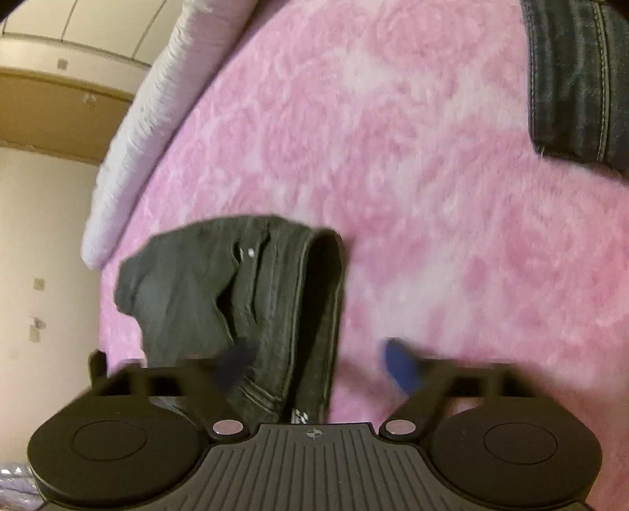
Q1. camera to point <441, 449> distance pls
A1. 49mm.

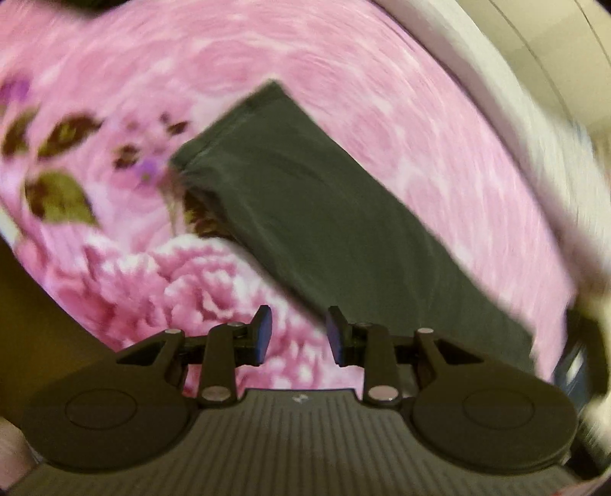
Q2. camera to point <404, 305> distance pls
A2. 297mm.

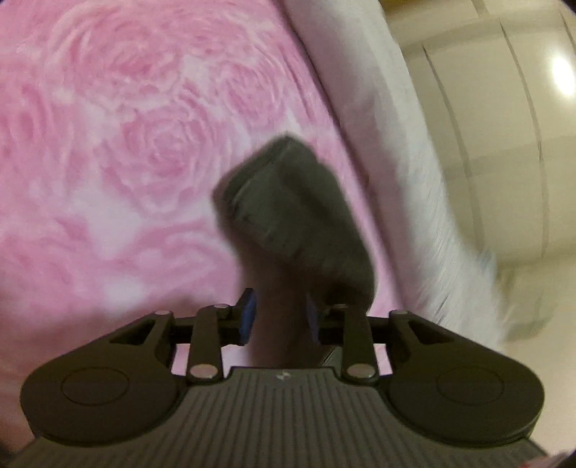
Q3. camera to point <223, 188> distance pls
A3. 227mm.

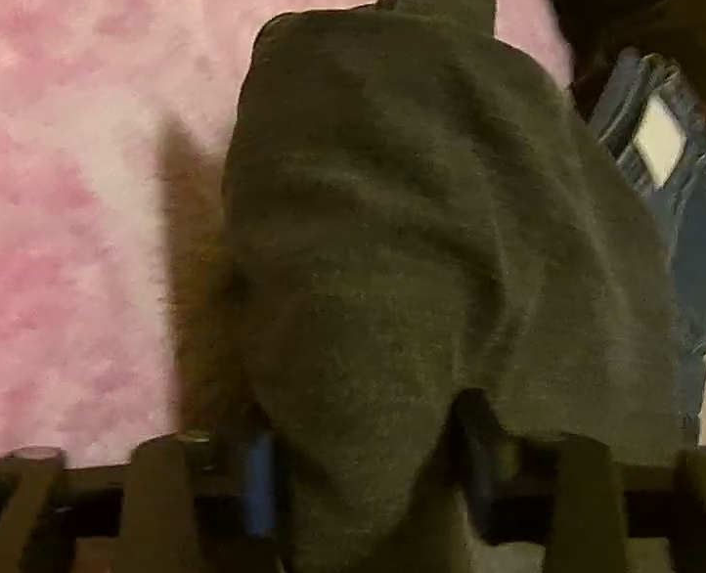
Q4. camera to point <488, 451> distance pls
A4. 109mm.

